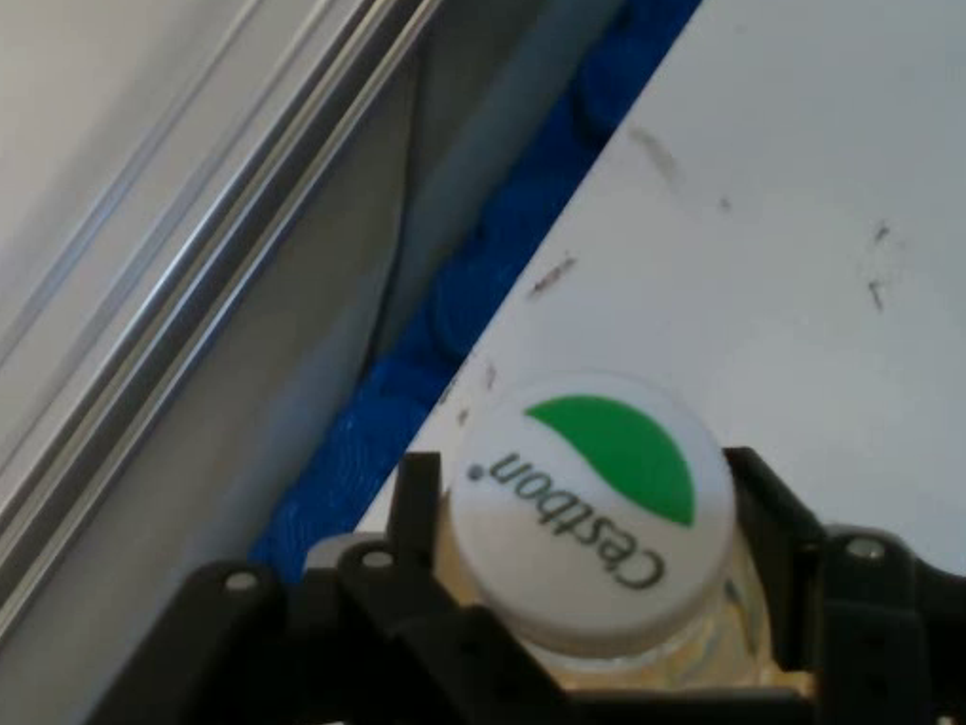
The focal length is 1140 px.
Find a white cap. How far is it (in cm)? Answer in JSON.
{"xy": [593, 490], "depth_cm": 15.1}
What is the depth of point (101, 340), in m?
0.47
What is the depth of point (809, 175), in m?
0.37
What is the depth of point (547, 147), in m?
0.68
